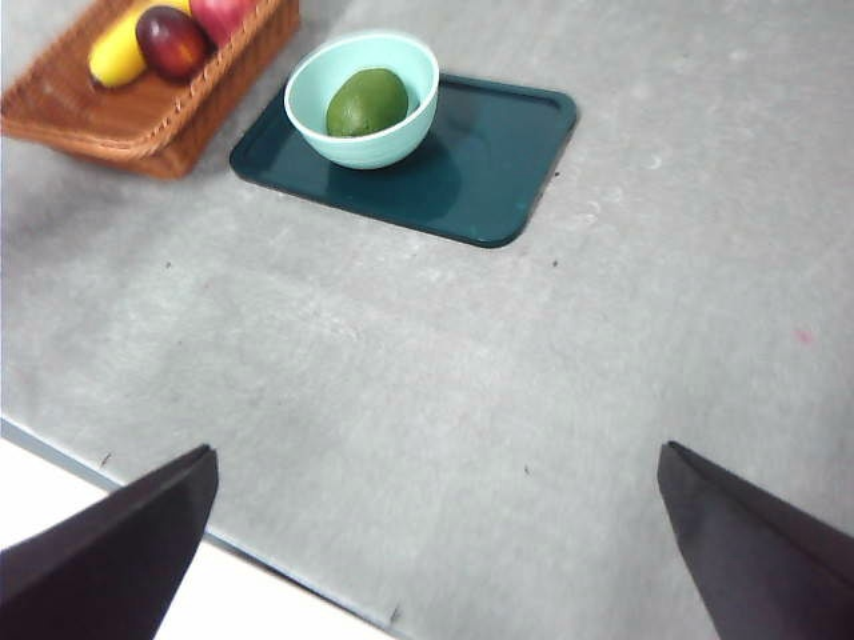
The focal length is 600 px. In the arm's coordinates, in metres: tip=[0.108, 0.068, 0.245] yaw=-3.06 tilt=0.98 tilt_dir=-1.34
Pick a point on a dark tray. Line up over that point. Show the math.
Dark tray: at (494, 166)
Going straight down, the gripper lands at: (528, 620)
Offset right in the picture: about 0.000 m
Offset up in the picture: about 0.321 m
Picture right, in the arm's axes = (cos(yaw), sin(yaw)) = (cos(-3.06), sin(-3.06)) = (-0.997, -0.082)
Picture up, in the arm's axes = (-sin(yaw), cos(yaw)) = (0.082, -0.997)
Move = offset right * picture right + offset up * picture up = 0.000 * (-0.997, -0.082) + 0.321 * (0.082, -0.997) = (0.026, -0.320) m
Goal = tip + move = (0.108, 0.068) + (0.026, -0.320) = (0.134, -0.252) m
Length of the move = sqrt(0.026^2 + (-0.320)^2) = 0.321 m
Lined up before moving (within 0.02 m)? 0.321 >= 0.02, so no
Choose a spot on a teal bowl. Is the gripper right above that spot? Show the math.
Teal bowl: at (379, 147)
Going straight down, the gripper lands at: (528, 620)
Offset right in the picture: about -0.079 m
Offset up in the picture: about 0.304 m
Picture right, in the arm's axes = (cos(yaw), sin(yaw)) = (cos(-3.06), sin(-3.06)) = (-0.997, -0.082)
Picture up, in the arm's axes = (-sin(yaw), cos(yaw)) = (0.082, -0.997)
Move = offset right * picture right + offset up * picture up = -0.079 * (-0.997, -0.082) + 0.304 * (0.082, -0.997) = (0.104, -0.297) m
Goal = tip + move = (0.108, 0.068) + (0.104, -0.297) = (0.212, -0.229) m
Length of the move = sqrt(0.104^2 + (-0.297)^2) = 0.315 m
Lined up (within 0.02 m)? 0.315 >= 0.02, so no
